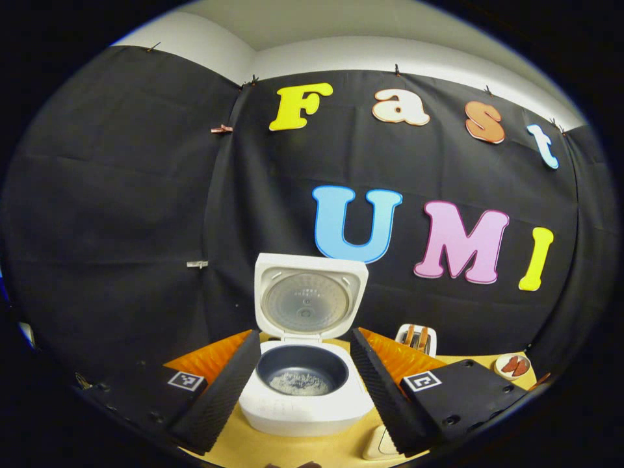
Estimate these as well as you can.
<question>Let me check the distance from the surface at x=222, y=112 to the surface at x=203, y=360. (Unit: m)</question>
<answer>1.177 m</answer>
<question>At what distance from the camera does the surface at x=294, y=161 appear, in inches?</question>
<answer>32.6 in</answer>
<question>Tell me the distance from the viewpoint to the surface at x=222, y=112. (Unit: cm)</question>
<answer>84.3 cm</answer>
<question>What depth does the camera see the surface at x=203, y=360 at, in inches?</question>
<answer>3.4 in</answer>
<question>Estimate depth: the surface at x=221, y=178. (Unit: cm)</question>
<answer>88.6 cm</answer>
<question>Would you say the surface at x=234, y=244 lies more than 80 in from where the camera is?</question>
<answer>No</answer>
